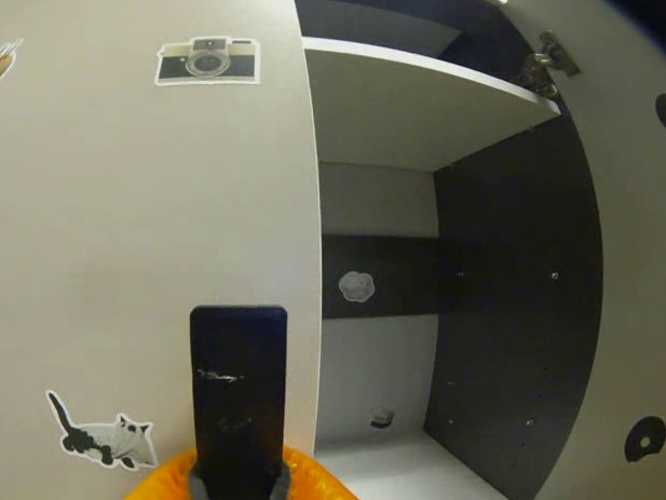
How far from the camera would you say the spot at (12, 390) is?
~3.7 in
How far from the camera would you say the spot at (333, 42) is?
~8.2 in
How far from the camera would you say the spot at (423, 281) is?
~18.5 in
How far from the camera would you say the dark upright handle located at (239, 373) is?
~3.8 in
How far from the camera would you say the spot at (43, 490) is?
~3.5 in
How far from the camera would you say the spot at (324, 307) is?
~16.8 in
